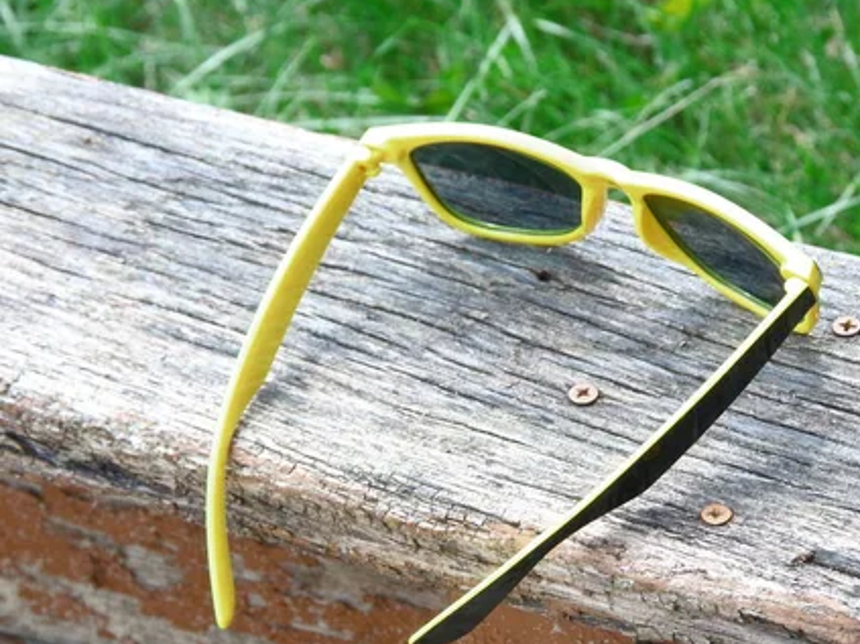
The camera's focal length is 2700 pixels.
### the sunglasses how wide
15.1 centimetres

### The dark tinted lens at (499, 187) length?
4.9 centimetres

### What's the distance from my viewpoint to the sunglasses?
75.6 centimetres

